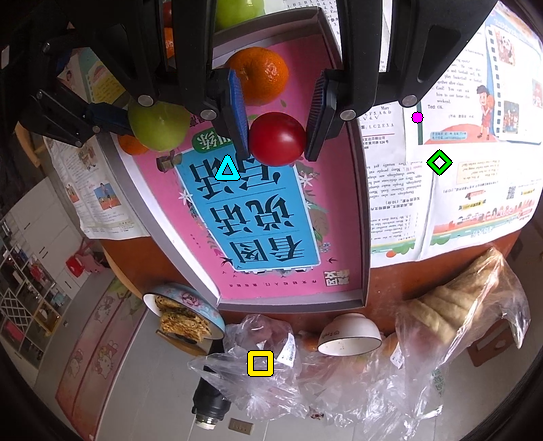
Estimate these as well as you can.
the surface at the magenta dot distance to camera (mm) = 134
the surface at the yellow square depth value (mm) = 284
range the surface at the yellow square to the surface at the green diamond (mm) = 379
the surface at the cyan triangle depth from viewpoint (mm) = 183
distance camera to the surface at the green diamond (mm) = 150
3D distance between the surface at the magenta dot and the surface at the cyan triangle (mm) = 174
